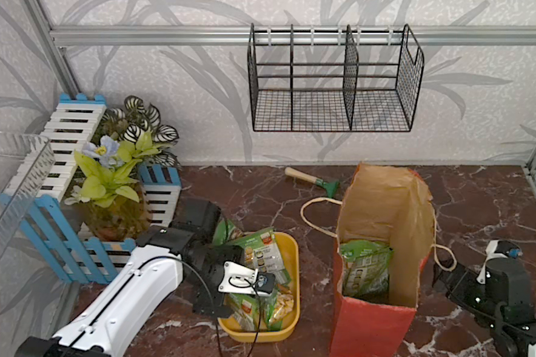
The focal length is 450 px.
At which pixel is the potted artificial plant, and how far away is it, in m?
(112, 188), 0.851 m
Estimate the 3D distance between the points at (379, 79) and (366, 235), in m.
0.377
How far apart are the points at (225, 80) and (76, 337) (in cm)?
75.4
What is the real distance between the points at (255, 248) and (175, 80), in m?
0.451
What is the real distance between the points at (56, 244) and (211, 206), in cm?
39.1
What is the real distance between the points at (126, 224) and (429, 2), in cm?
83.3
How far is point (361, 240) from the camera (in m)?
1.041
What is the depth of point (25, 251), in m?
0.909
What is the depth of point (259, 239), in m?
0.992
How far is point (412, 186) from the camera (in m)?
0.906
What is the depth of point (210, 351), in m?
0.904
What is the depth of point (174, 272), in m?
0.588
